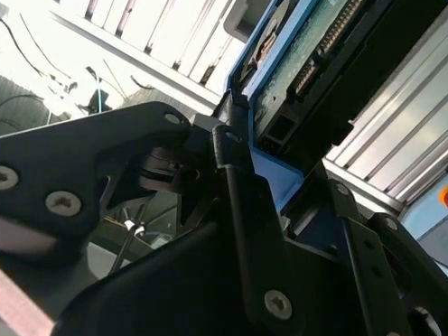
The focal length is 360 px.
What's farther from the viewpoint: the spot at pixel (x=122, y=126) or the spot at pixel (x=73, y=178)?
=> The spot at pixel (x=122, y=126).
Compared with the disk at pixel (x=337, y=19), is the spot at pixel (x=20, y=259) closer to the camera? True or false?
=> True.
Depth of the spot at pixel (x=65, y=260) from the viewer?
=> 6.8 cm.
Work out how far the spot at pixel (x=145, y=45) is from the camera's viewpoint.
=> 45.2 cm.
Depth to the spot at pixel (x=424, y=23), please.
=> 10.2 cm.
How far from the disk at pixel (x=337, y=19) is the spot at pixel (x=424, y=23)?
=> 2.6 cm.
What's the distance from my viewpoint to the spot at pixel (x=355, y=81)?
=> 11.5 cm.
